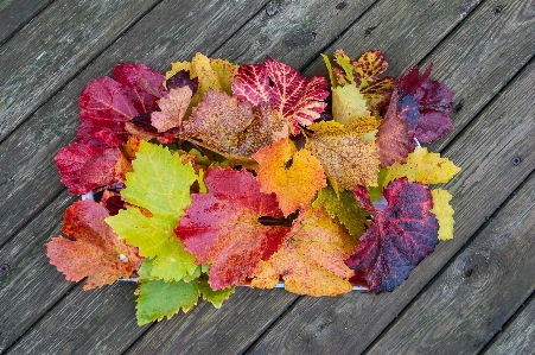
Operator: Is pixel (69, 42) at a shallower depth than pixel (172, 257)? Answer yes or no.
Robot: No
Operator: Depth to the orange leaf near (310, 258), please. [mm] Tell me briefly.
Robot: Maybe 870 mm.
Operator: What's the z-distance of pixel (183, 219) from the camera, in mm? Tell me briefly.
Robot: Its depth is about 821 mm.
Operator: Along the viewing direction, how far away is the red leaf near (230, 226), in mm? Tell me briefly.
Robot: Roughly 836 mm.
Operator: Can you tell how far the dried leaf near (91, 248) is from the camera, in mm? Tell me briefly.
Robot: 905 mm from the camera.
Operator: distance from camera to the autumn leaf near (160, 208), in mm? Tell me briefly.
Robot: Depth: 832 mm.
